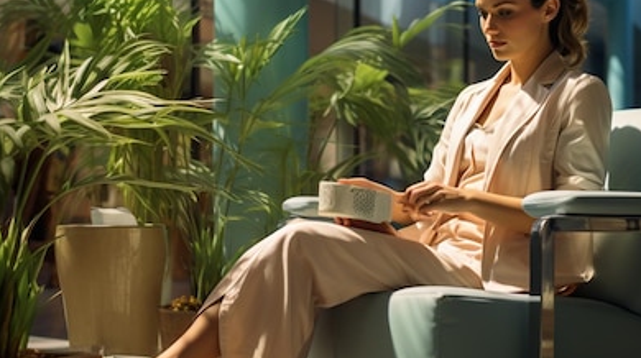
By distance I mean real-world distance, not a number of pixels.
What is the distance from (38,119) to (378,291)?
0.84m

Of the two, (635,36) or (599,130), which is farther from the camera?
(635,36)

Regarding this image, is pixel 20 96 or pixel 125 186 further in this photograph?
pixel 125 186

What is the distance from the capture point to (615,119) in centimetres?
352

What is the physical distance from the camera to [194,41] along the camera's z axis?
6840 mm

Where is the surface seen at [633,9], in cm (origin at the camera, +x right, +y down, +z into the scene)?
(341, -185, 1525)

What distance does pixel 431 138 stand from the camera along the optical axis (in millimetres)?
5889

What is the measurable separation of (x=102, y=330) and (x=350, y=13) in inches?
149

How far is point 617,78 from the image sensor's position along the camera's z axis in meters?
14.8

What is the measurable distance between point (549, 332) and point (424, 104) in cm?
335

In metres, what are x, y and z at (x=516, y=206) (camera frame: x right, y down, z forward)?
(0.42, 0.06, 3.01)

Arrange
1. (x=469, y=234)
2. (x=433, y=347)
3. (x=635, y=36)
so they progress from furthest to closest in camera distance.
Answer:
(x=635, y=36), (x=469, y=234), (x=433, y=347)

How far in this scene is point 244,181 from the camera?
5513 millimetres

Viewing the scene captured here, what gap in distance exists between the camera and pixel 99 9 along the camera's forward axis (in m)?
4.90

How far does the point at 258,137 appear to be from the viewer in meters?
5.60

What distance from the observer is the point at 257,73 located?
16.4 feet

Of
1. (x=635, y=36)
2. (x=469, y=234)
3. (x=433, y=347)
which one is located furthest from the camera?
(x=635, y=36)

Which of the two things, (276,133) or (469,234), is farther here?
(276,133)

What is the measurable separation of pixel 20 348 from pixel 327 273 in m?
0.78

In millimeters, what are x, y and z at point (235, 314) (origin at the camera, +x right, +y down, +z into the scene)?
(-174, 280, 2938)

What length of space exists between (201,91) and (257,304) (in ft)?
13.3

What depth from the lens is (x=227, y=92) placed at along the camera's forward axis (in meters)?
5.43

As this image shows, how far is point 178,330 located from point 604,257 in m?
2.00
